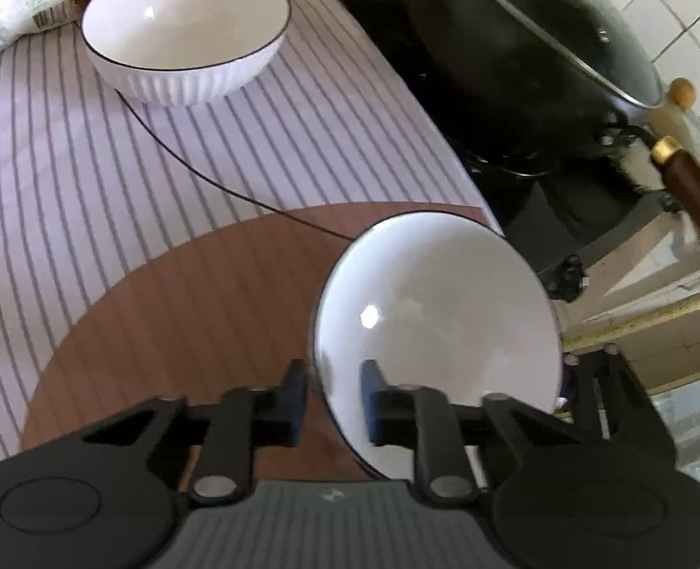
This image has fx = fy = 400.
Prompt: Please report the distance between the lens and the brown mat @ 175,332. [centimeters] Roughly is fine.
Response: It's 18 centimeters away.

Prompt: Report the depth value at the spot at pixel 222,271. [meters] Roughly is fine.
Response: The depth is 0.19 meters.

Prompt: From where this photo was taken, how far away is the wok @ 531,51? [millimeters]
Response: I'd say 202 millimeters.

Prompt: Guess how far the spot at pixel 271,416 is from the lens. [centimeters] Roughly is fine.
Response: 9 centimeters from the camera.

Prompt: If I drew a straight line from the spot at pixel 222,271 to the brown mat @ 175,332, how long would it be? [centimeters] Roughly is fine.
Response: Around 4 centimeters, point to point.

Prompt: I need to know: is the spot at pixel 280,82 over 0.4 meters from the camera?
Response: No.

